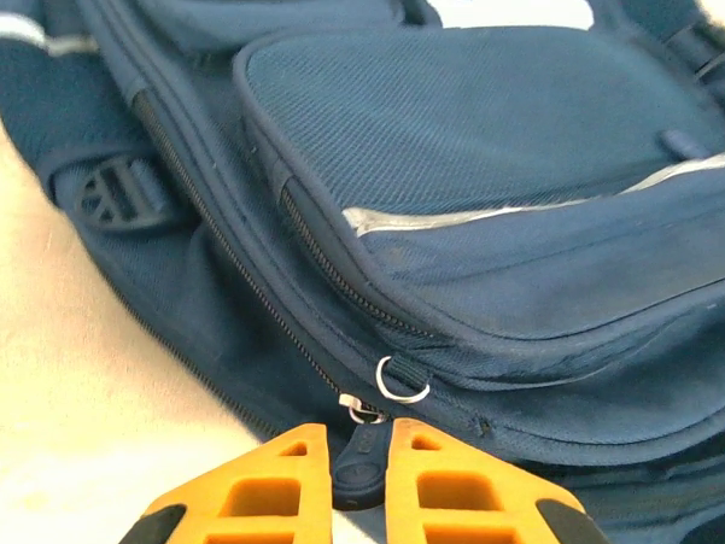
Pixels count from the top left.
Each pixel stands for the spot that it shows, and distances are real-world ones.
distance from the spot at pixel column 346, row 268 to the spot at pixel column 95, row 433?
Answer: I'd say 13.9 centimeters.
Less than 5 centimeters between the lens and the spot at pixel column 436, row 387?
Answer: nope
The spot at pixel column 75, row 489 — depth?
Answer: The spot at pixel column 75, row 489 sits about 17.3 centimeters away.
Does the spot at pixel column 29, row 347 or the spot at pixel column 433, row 452 sit farther from the camera?
Answer: Looks like the spot at pixel column 29, row 347.
Is the spot at pixel column 346, row 268 farther from the camera than the spot at pixel column 221, row 404?
Answer: nope
Where along the depth axis is the spot at pixel column 95, row 433, counting from the camera?
Answer: Around 18.3 centimeters.
Distance, the spot at pixel column 75, row 489 to the spot at pixel column 433, row 452?
Answer: My estimate is 16.2 centimeters.
